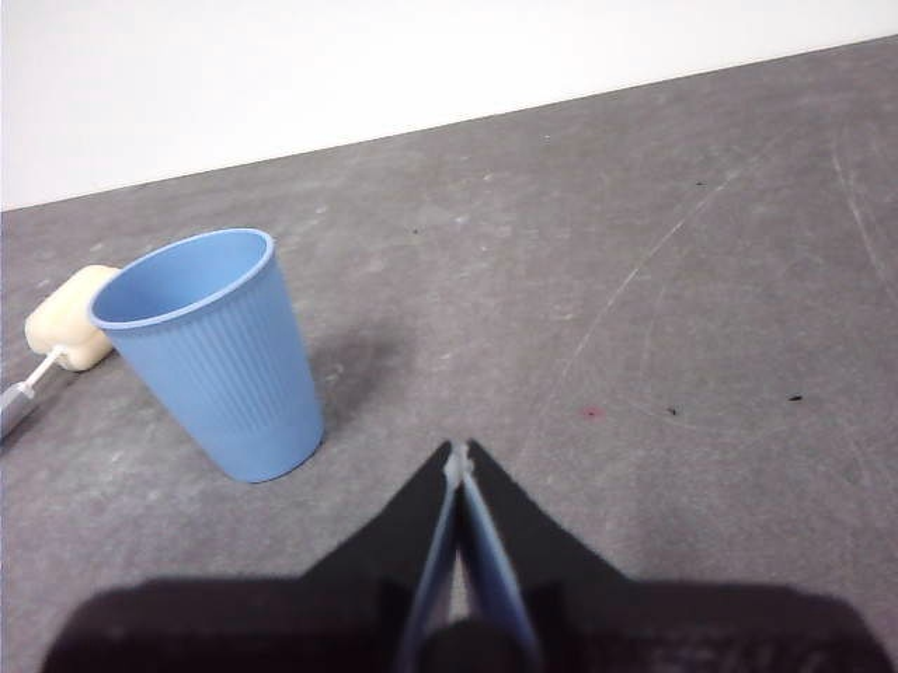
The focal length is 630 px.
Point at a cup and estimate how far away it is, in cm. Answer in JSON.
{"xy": [216, 352], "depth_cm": 26.7}
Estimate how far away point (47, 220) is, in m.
0.787
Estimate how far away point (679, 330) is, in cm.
33.2
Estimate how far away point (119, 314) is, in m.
0.288
